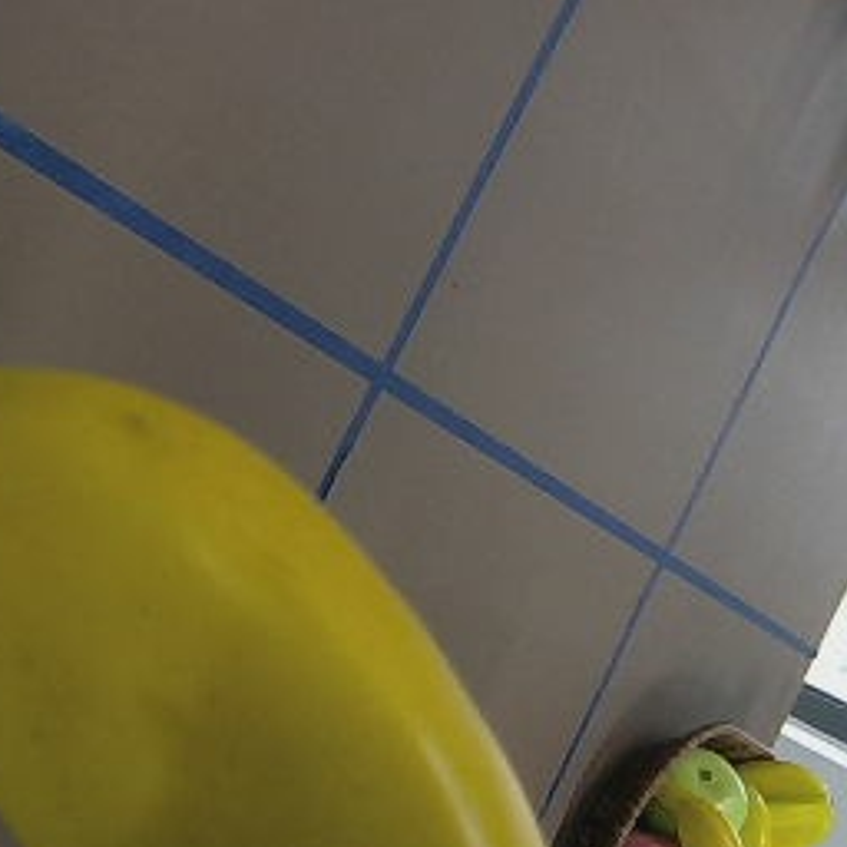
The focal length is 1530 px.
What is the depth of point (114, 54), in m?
0.540
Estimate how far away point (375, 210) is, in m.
0.678
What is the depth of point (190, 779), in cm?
15.4
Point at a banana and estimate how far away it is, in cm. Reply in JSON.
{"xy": [206, 713], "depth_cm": 15.4}
